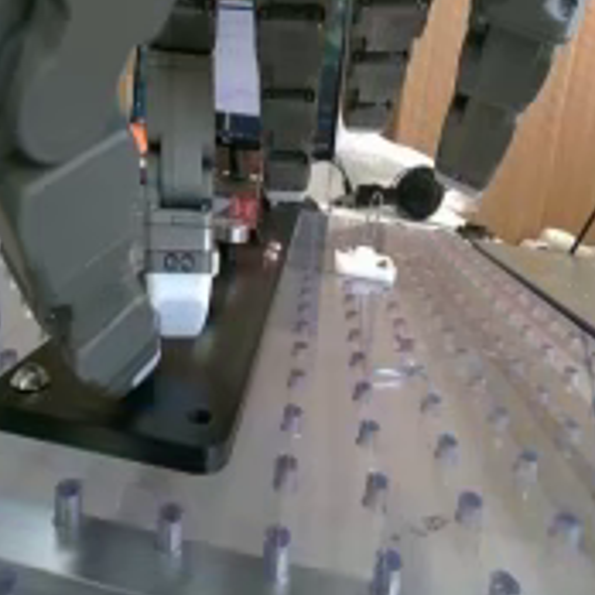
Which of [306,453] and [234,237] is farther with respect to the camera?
[234,237]

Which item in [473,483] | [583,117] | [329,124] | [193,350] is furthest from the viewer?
[583,117]

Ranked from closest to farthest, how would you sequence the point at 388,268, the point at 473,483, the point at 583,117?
the point at 473,483, the point at 388,268, the point at 583,117

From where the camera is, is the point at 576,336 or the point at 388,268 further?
the point at 388,268

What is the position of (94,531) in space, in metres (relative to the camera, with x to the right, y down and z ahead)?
(-0.044, 0.038, 0.099)

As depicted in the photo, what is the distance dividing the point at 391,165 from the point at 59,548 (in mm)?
1191

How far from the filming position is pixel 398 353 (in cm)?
20.9

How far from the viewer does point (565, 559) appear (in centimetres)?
11.6

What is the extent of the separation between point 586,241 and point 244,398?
10.376 feet

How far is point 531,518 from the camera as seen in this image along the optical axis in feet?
0.416

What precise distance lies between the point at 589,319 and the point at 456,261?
111 millimetres

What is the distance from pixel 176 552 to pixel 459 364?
15.0 centimetres

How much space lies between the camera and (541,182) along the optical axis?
2726 mm

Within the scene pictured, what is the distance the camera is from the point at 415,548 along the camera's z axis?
0.111m

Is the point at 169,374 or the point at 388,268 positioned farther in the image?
the point at 388,268

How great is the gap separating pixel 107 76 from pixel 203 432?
77 mm

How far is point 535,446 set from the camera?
160mm

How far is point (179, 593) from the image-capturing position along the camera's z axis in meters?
0.090

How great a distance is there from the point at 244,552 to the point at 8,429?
7.0 cm

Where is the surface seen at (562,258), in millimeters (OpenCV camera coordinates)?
(282, -32, 516)

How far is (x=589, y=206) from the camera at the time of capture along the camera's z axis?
2800 millimetres

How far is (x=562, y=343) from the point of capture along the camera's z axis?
0.257 m

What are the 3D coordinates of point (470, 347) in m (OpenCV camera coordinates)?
(0.083, 0.018, 0.231)
